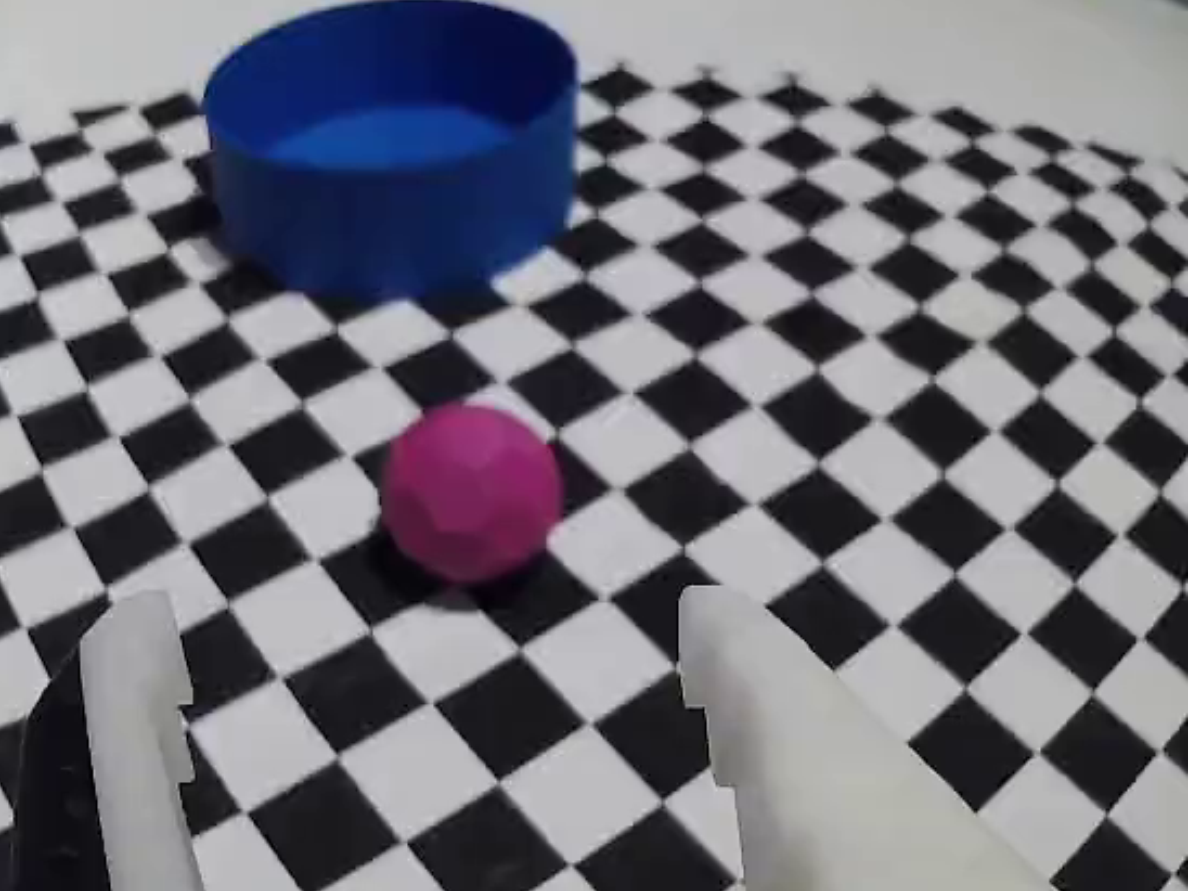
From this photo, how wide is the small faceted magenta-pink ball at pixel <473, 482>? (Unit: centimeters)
3.3 centimeters.
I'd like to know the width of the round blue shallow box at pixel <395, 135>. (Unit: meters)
0.091 meters.
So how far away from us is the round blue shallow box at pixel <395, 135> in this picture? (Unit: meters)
0.345 meters.
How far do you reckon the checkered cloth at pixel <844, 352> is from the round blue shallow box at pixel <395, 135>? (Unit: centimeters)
15.2 centimeters.
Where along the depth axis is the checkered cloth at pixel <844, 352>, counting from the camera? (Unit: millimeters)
278 millimeters.
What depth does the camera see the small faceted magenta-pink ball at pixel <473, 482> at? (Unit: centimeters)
20.8 centimeters.
